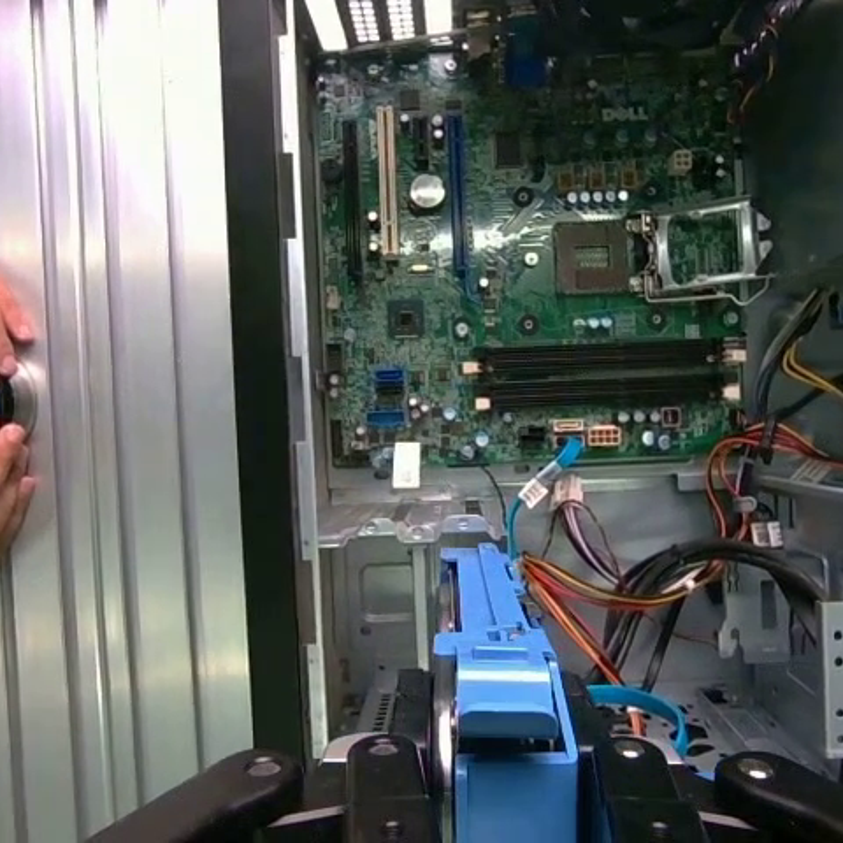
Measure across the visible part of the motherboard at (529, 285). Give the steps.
Actual size ≈ 22.8 cm
Opposite edges: (526, 62), (533, 457)
Apparent size = √((533 − 526)² + (457 − 62)²) = 395 px
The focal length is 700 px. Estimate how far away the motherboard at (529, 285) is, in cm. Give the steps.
Depth = focal length × actual size ÷ apparent size = 700 × 22.8 ÷ 395 = 40.4 cm
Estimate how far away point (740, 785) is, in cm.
10.1
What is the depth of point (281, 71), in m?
0.256
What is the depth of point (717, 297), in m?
0.403
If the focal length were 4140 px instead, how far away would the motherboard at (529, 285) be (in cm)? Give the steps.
Depth = focal length × actual size ÷ apparent size = 4140 × 22.8 ÷ 395 = 239.0 cm
